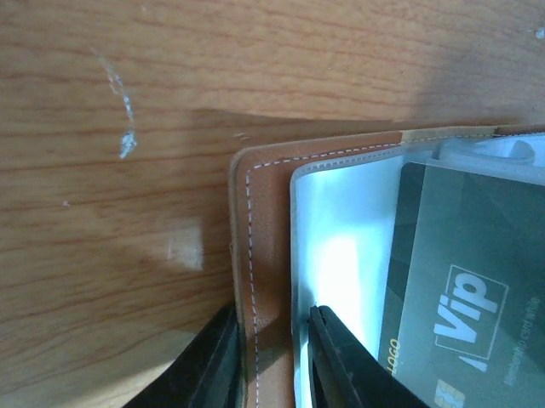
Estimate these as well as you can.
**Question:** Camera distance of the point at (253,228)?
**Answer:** 0.074 m

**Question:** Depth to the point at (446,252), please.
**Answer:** 0.097 m

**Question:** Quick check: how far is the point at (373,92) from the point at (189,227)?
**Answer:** 0.063 m

